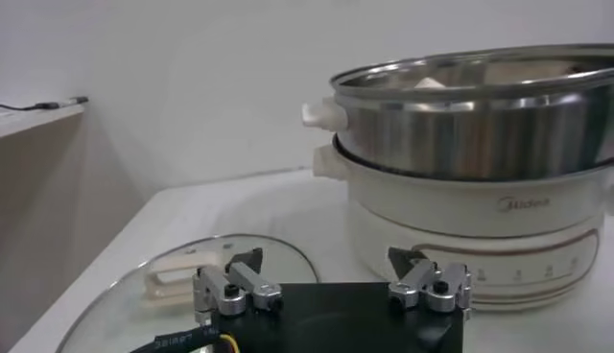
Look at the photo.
**What's the camera depth reading for the steamer at (480, 134) in centimeters? Roughly is fine.**
23 cm.

**Which one is more in the foreground, the spot at pixel (579, 164) or the spot at pixel (141, 300)?**
The spot at pixel (579, 164).

**Is the spot at pixel (178, 243) less than 100 cm from the camera?**
Yes.

**Give the depth of the spot at pixel (517, 220) relative to the camera. [centimeters] Roughly is fine.**
26 cm.

**So how far is the spot at pixel (94, 291) from the spot at pixel (173, 50) in centimeters? Roughly is fine.**
44 cm.

**At what distance from the camera does the spot at pixel (94, 291) appear in centimeters? Roughly is fine.**
41 cm.

**Where along the depth axis is the spot at pixel (173, 50), counting from the camera in centimeters? Roughly is fine.**
60 cm.

**What's the camera's distance to the spot at pixel (449, 260) in centimeters? Roughly is fine.**
29 cm.

